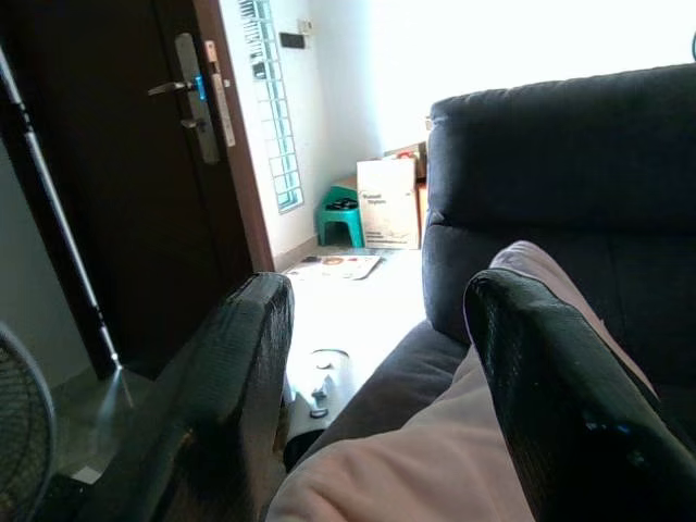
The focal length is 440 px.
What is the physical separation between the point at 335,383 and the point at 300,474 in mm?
911

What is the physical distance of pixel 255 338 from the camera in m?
0.069

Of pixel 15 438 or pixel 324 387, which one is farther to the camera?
pixel 324 387

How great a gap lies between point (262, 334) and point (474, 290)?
0.174 feet

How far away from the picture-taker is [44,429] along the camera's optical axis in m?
0.395

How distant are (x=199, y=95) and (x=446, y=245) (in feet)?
2.049

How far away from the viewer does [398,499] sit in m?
0.198

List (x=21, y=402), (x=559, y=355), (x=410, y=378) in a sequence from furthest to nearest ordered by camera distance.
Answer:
1. (x=410, y=378)
2. (x=21, y=402)
3. (x=559, y=355)

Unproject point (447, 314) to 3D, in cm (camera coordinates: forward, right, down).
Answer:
(70.3, 15.4, 9.2)

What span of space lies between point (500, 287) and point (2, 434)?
464 mm

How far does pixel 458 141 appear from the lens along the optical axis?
0.697m

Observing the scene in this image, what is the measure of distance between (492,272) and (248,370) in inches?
2.34

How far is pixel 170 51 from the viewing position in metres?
0.943

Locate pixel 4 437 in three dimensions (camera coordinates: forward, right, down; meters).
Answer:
(0.380, -0.300, 0.157)

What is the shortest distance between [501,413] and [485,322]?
1.9cm

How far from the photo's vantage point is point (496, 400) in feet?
0.308

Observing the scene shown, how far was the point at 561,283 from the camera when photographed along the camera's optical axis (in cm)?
42.6

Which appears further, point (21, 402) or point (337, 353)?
point (337, 353)

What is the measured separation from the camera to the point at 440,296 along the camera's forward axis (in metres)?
0.713

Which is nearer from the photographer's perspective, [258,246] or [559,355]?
[559,355]

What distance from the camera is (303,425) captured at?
0.980 m

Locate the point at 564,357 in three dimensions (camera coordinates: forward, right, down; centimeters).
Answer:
(6.4, 3.1, 1.5)

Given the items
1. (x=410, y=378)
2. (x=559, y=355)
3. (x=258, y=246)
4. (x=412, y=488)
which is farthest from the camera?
(x=258, y=246)
